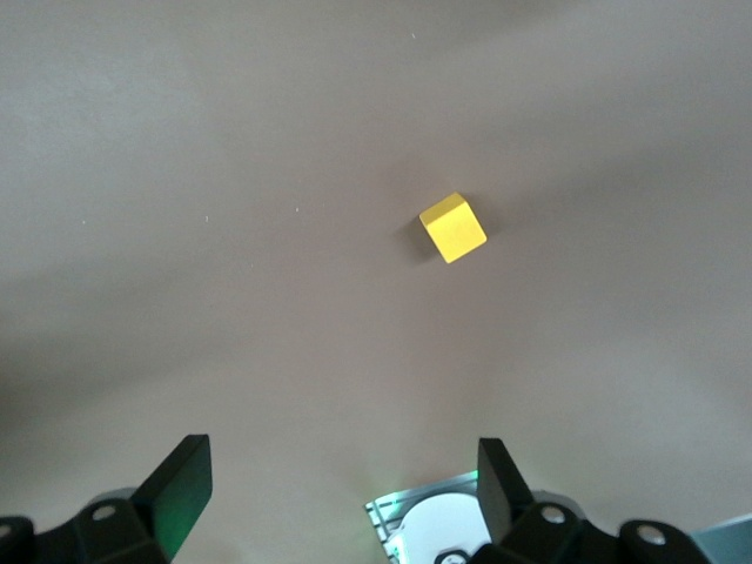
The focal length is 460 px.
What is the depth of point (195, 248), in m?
0.509
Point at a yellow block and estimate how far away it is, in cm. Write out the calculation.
Location: (450, 222)
Endpoints: (438, 202), (468, 251)
Size in the image = √((468 - 438)² + (251 - 202)²) = 57 px
True size ≈ 6.3 cm
Distance from the camera = focal length · true size / size in the image = 460 · 6.3 / 57 = 50.8 cm
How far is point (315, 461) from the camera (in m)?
0.646
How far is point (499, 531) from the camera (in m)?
0.122
